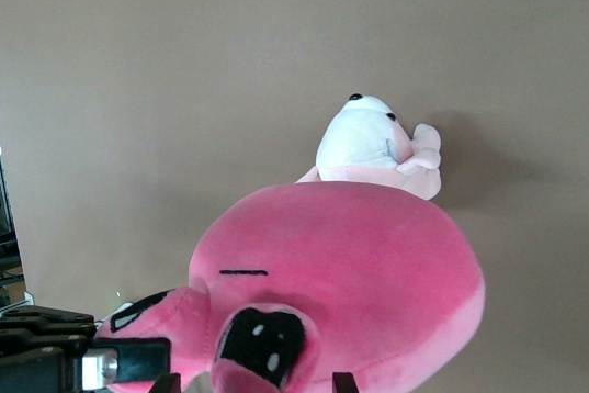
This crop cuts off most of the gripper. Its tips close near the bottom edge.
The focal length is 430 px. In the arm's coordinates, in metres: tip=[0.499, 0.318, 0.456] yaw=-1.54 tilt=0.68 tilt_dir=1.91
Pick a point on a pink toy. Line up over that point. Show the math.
Pink toy: pixel (320, 279)
Spot straight below the gripper: (255, 391)
Error right in the image ≈ -0.007 m, ignoring height (the point only appears right of the landing spot because of the viewpoint)
Error up in the image ≈ 0.025 m
Image right, in the arm's axes = (cos(yaw), sin(yaw)) = (cos(-1.54), sin(-1.54)) = (0.031, -1.000)
Image up, in the arm's axes = (-sin(yaw), cos(yaw)) = (1.000, 0.031)
Move = error right × image right + error up × image up = -0.007 × (0.031, -1.000) + 0.025 × (1.000, 0.031) = (0.025, 0.008) m
New position = tip + move = (0.499, 0.318) + (0.025, 0.008) = (0.524, 0.326) m
Length of the move = √(0.025² + 0.008²) = 0.026 m
Lined up to begin with (within 0.02 m)? 0.026 ≥ 0.02, so no
